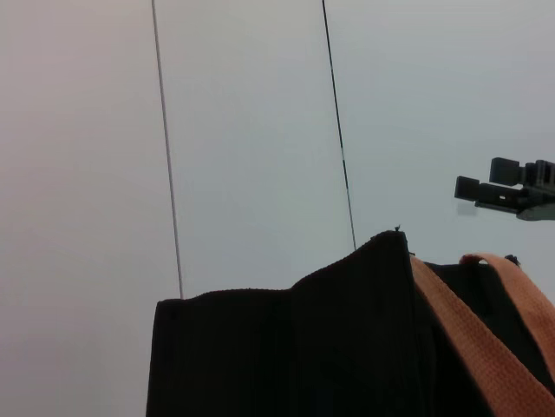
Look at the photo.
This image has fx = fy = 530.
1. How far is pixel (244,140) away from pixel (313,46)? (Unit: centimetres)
Around 27.8 centimetres.
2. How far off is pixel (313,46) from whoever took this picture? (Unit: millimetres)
Close to 944 millimetres.
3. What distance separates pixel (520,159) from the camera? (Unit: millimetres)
It's about 816 millimetres away.
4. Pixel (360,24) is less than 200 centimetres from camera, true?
yes
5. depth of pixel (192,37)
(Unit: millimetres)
About 725 millimetres.
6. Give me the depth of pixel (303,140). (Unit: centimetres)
That's 88.6 centimetres.
